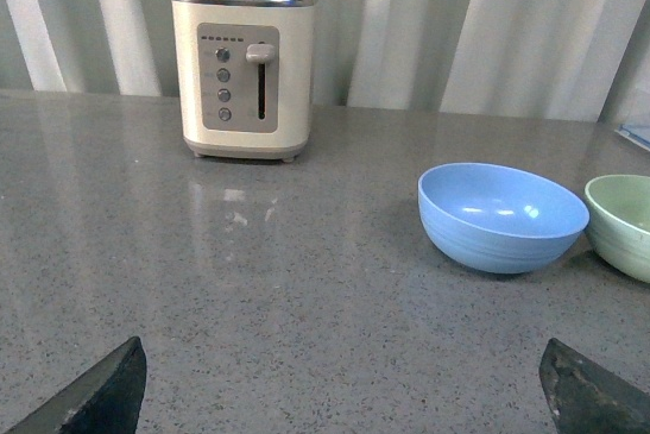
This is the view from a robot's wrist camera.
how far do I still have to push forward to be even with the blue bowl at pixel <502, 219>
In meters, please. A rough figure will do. Roughly 0.32 m
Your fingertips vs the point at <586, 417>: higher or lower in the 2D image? Higher
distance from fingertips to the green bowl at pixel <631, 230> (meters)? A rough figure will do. Roughly 0.35 m
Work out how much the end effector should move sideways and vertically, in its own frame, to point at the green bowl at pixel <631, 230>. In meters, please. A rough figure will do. 0.24 m to the right / 0.09 m down
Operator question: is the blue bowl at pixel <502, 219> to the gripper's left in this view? No
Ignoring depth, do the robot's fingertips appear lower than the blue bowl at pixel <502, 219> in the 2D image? Yes
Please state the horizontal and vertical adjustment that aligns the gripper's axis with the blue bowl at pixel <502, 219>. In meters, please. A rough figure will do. 0.18 m to the right / 0.12 m down
